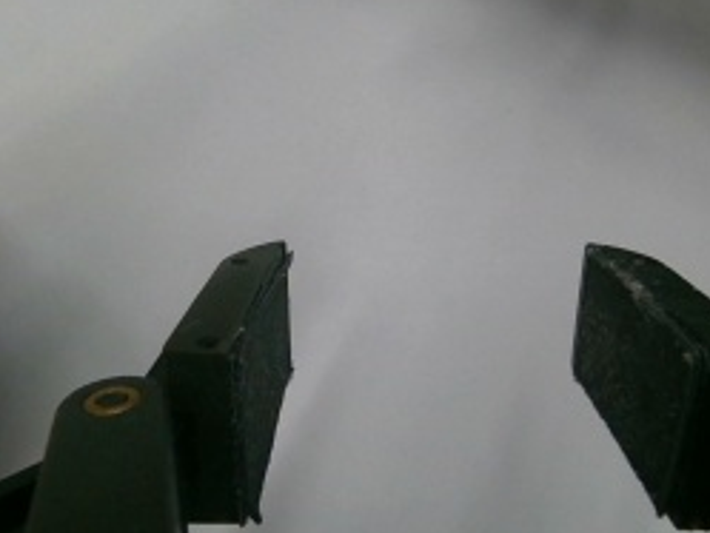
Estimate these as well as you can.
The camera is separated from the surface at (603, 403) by 95 millimeters.
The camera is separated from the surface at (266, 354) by 90 millimeters.
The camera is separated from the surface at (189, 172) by 194 millimeters.
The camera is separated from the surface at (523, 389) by 190 millimeters.
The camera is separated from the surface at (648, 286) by 87 millimeters.
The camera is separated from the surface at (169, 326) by 171 millimeters.
